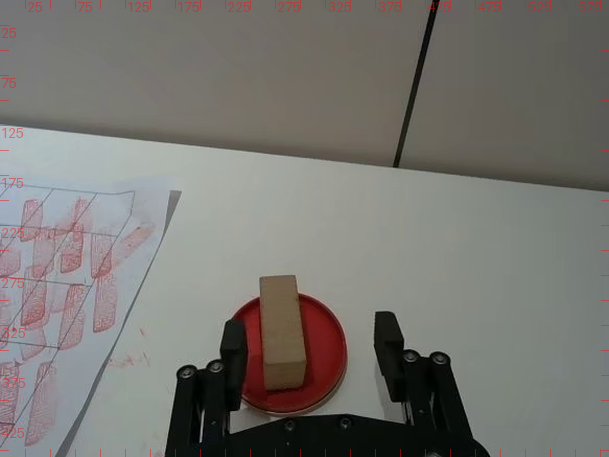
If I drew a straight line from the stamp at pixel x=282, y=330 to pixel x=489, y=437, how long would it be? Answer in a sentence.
The stamp at pixel x=282, y=330 and pixel x=489, y=437 sit about 4.7 inches from each other.
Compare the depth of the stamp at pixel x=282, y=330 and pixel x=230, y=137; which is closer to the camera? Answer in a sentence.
Between the stamp at pixel x=282, y=330 and pixel x=230, y=137, the one more in the foreground is the stamp at pixel x=282, y=330.
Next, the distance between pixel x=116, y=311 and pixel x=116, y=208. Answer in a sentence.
The real-world distance between pixel x=116, y=311 and pixel x=116, y=208 is approximately 3.2 inches.
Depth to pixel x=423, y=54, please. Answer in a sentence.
The distance from the camera to pixel x=423, y=54 is 11.4 inches.
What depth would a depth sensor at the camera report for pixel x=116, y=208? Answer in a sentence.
From the lens, pixel x=116, y=208 is about 11.4 inches away.
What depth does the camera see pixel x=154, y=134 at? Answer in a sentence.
Along the camera's viewing axis, pixel x=154, y=134 is 13.9 inches out.
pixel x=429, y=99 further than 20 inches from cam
No.
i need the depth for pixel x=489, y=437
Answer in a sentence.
The camera sees pixel x=489, y=437 at a depth of 8.2 inches.
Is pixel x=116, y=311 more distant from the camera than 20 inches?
No.
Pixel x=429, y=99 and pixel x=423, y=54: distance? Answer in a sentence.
The distance of pixel x=429, y=99 from pixel x=423, y=54 is about 1.4 inches.
